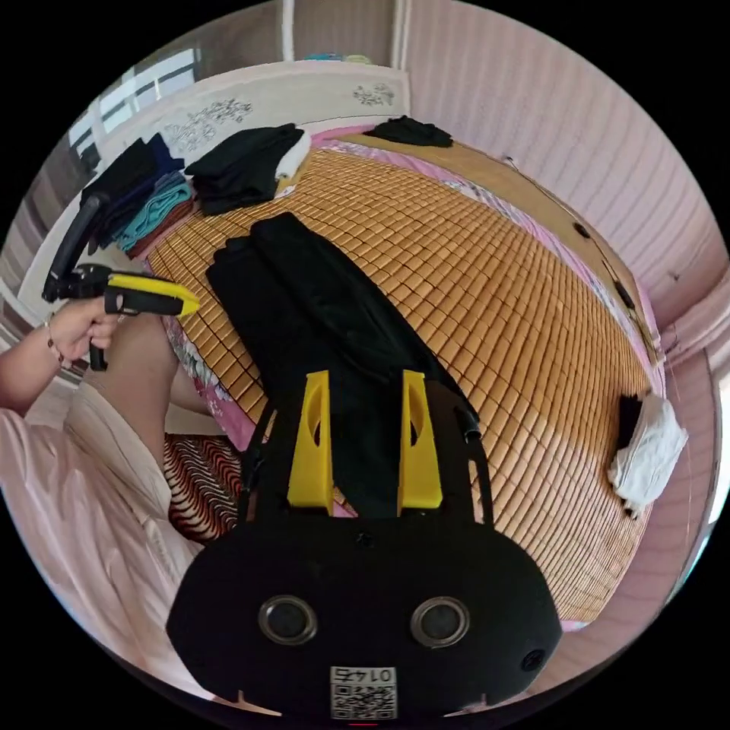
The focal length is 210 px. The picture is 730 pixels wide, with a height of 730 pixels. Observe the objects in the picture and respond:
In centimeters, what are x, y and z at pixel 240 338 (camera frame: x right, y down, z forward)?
(-18.6, -5.4, 28.7)

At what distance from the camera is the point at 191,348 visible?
11.42 inches

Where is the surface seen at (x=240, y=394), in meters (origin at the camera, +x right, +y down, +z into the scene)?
(-0.172, 0.028, 0.266)

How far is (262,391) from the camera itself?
268 millimetres

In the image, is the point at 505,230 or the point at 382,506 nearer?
the point at 382,506

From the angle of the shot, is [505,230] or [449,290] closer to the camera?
[449,290]

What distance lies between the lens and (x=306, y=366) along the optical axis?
27.4cm

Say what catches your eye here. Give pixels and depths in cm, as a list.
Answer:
- pants [319,319]: 29.4 cm

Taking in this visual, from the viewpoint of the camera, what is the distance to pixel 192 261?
347 mm

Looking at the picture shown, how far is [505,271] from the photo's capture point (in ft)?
1.249

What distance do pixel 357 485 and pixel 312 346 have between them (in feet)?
0.610

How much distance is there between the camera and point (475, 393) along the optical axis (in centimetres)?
28.5

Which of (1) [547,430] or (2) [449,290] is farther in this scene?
(2) [449,290]

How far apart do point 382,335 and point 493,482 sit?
0.260m

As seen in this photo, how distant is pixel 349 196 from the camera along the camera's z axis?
1.438 ft

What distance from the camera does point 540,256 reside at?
0.423 metres

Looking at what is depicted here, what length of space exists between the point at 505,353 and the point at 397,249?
10.91 inches

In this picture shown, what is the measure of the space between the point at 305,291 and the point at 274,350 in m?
0.105
